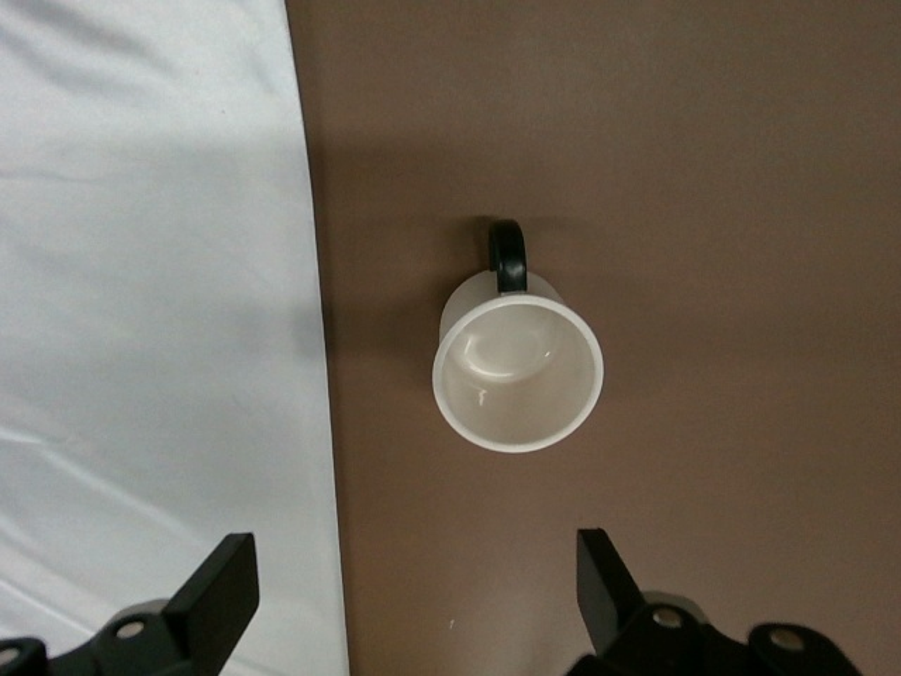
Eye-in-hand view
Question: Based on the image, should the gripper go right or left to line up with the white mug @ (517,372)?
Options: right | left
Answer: right

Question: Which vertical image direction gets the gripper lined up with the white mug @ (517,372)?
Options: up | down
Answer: up

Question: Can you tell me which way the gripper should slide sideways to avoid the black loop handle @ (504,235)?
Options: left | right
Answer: left

